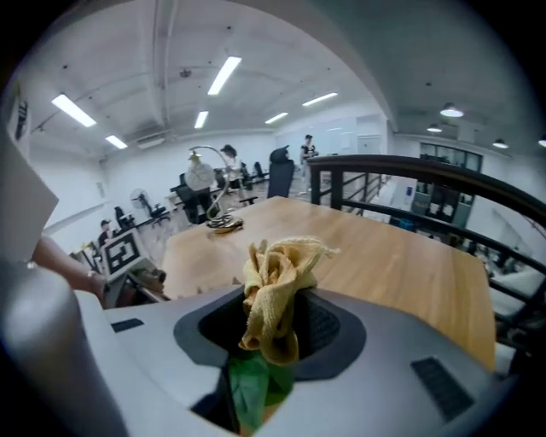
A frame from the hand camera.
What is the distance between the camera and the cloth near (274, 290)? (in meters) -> 0.075 m
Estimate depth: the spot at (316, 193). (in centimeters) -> 77.8 cm
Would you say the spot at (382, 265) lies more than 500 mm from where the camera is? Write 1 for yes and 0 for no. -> 0
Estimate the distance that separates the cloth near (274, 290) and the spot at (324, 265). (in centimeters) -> 29.8 cm
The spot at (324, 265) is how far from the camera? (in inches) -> 12.9 in
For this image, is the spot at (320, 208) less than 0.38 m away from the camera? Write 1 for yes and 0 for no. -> 0
